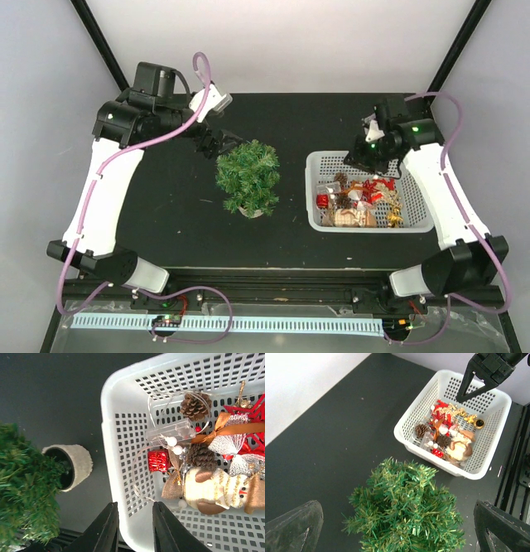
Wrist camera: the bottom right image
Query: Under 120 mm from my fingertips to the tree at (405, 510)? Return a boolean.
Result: True
